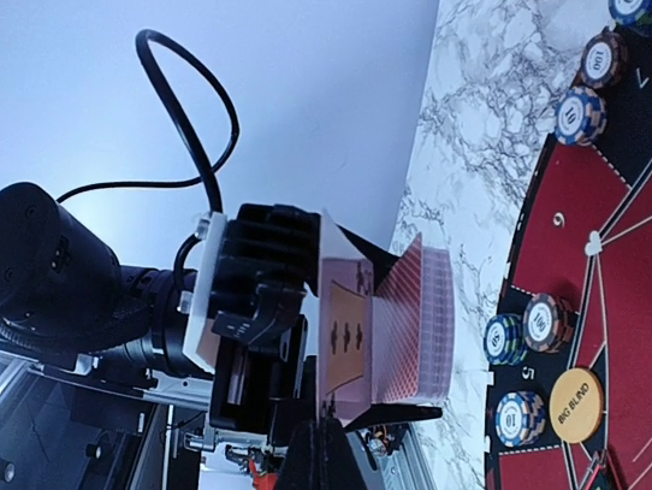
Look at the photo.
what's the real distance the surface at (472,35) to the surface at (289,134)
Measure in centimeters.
Close to 33.0 centimeters.

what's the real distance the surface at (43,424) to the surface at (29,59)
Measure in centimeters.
Close to 419.4 centimeters.

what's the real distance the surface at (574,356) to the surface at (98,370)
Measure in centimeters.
Close to 46.3 centimeters.

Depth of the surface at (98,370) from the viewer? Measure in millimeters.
Approximately 411 millimeters.

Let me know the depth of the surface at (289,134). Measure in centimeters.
Approximately 65.7 centimeters.

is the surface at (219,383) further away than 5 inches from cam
yes

